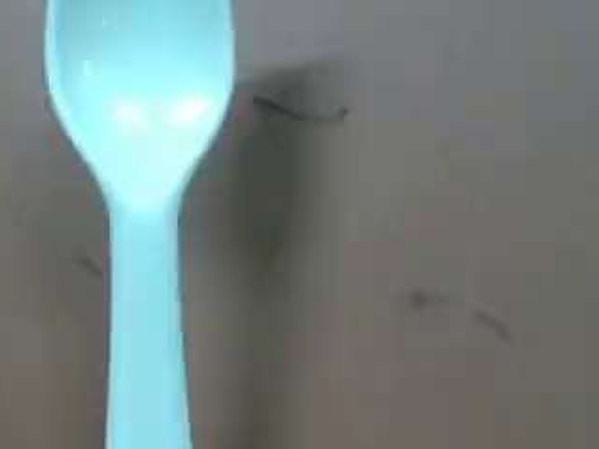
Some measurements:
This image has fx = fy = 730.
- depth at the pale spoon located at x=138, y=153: 13 cm
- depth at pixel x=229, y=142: 16 cm
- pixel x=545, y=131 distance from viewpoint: 15 cm
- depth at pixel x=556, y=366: 15 cm
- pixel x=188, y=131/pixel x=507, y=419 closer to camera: Pixel x=188, y=131
